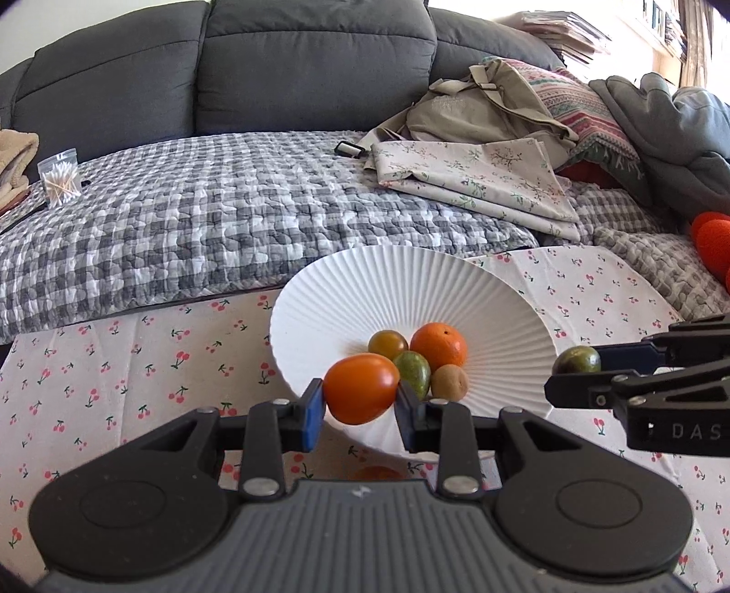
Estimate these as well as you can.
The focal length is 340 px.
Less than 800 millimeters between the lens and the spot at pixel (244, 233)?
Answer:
yep
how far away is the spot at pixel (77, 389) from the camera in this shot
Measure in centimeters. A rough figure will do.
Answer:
21 centimeters
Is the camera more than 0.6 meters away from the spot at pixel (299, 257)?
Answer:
nope
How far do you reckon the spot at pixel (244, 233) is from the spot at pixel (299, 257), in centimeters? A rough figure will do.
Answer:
6 centimeters
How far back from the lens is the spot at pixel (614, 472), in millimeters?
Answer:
51 millimeters
